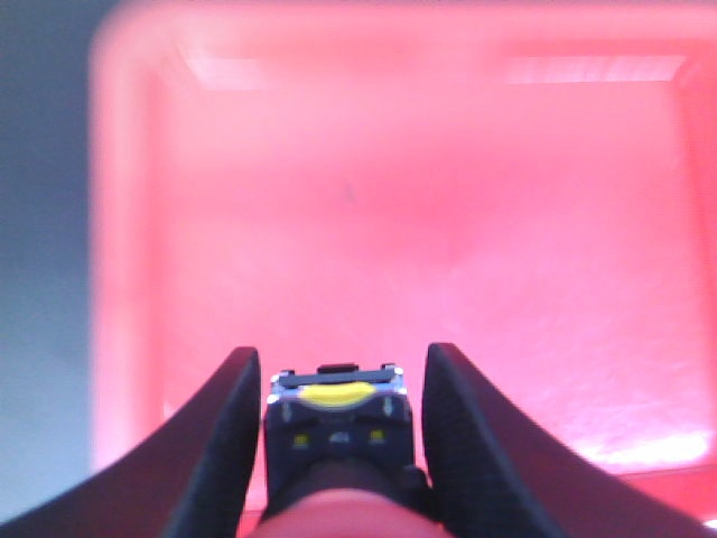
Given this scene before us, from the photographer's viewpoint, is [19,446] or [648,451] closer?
[19,446]

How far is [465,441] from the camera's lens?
88mm

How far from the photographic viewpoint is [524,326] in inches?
11.19

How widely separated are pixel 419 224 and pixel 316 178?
57mm

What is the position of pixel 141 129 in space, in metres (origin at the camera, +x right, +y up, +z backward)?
(-0.098, 0.055, -0.267)

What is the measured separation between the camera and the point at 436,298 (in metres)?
0.279

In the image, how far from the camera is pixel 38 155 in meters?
0.259

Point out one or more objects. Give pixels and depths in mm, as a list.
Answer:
- switch (336, 420): 103 mm

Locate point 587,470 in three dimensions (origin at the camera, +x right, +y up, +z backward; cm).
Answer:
(3.2, -3.0, -7.3)

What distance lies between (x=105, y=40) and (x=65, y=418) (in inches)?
6.93

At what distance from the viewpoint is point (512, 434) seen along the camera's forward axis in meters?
0.082

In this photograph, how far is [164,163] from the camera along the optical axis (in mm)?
267

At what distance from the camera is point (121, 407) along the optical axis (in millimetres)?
254

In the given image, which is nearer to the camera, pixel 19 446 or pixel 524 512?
pixel 524 512

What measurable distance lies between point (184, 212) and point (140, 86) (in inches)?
2.52

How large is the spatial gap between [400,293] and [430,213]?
0.044 metres

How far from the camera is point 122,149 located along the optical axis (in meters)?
0.261

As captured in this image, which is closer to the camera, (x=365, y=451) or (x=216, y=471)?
(x=216, y=471)
